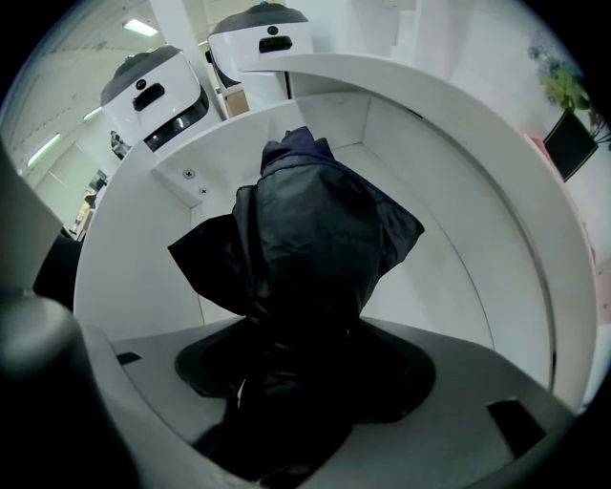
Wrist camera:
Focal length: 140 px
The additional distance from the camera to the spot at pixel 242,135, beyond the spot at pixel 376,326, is 4.8 cm.
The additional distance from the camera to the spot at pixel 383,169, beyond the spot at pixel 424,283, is 4.0 cm.
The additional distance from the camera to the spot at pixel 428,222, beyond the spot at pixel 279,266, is 4.8 cm.
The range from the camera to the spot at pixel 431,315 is 10.5 cm.
